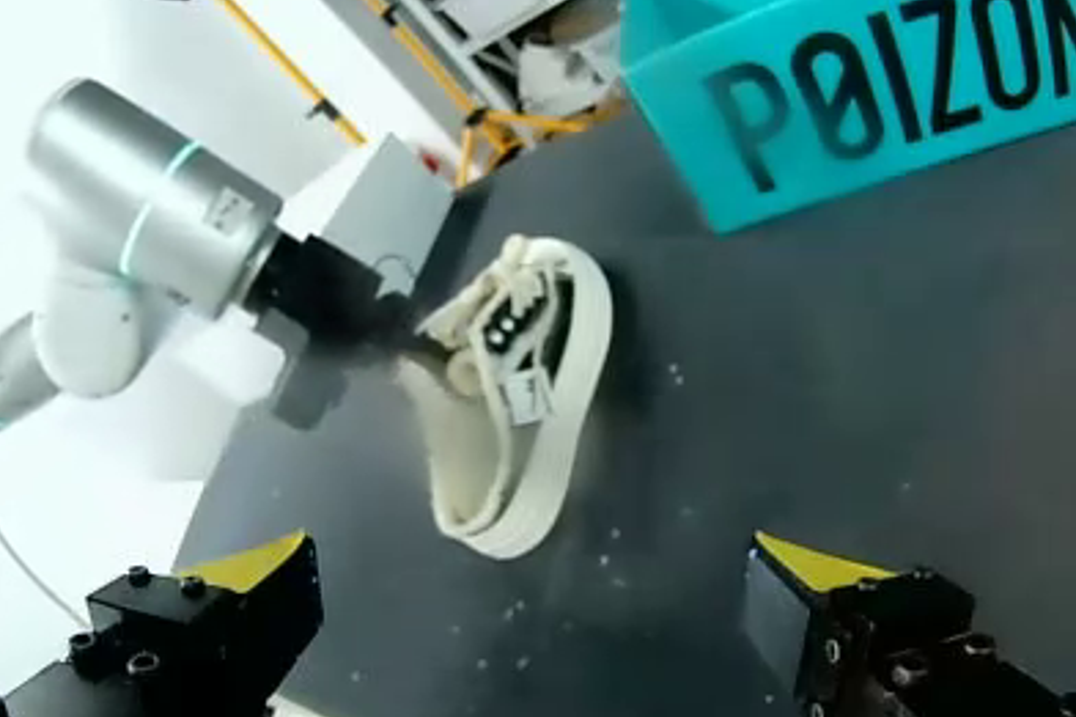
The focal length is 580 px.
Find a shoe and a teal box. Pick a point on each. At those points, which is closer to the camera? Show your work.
Shoe: pixel (522, 336), depth ≈ 38.9 cm
Teal box: pixel (901, 20), depth ≈ 26.3 cm
Compare the depths: 26.3 < 38.9
Closer: teal box
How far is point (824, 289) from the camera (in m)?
0.341
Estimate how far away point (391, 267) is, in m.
0.688
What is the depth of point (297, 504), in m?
0.570
